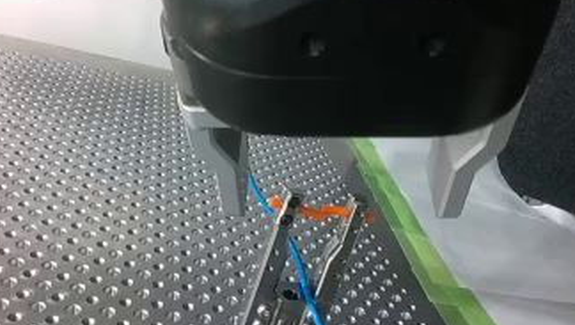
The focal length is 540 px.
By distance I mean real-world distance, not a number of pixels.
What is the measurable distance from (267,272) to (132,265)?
0.741ft

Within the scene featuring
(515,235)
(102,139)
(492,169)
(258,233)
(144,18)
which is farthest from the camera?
(144,18)

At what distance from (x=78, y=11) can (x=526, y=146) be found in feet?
3.052

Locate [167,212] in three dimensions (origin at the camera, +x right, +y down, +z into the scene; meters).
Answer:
(-0.101, 0.042, 0.456)

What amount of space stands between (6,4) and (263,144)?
2.603ft

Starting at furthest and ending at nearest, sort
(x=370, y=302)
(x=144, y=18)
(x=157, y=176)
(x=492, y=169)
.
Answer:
1. (x=144, y=18)
2. (x=492, y=169)
3. (x=157, y=176)
4. (x=370, y=302)

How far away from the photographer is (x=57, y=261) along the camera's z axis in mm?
366

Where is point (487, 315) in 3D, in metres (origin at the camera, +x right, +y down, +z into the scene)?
(0.169, 0.129, 0.450)

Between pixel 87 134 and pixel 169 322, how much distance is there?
0.273 metres

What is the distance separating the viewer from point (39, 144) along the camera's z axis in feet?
1.645

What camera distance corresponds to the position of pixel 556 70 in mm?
786

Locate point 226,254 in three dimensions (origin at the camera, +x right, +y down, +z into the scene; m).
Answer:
(-0.048, 0.073, 0.425)

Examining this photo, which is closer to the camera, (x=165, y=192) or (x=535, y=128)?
(x=165, y=192)

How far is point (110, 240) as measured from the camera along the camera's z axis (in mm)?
402

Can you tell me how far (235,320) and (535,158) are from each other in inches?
24.52

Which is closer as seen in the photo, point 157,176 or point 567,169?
point 157,176

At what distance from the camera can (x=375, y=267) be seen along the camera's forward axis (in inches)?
18.47

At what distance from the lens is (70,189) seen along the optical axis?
0.451m

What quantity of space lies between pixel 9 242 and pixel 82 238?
0.153ft

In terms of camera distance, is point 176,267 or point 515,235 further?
point 515,235

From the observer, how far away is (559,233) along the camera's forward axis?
72.3cm

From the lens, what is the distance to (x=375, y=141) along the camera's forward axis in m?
0.780

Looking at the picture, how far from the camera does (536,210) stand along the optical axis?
2.614ft
